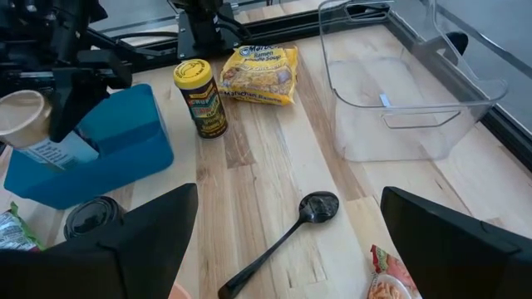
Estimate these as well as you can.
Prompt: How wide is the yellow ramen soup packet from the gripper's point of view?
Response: Looks like 127 mm.

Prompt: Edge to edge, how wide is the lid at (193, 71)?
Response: Approximately 47 mm.

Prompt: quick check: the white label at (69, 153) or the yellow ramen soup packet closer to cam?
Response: Going with the white label.

